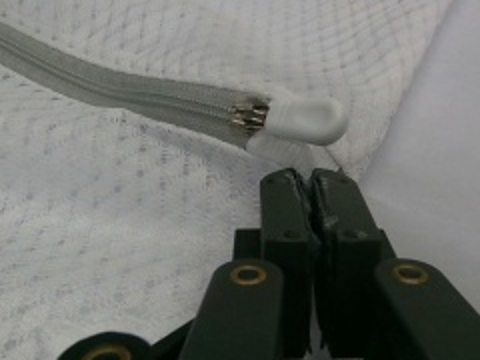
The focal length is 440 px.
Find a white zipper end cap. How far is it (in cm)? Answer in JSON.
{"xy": [307, 121], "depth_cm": 9.9}
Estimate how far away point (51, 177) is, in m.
0.12
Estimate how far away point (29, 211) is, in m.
0.12
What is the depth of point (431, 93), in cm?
14.3
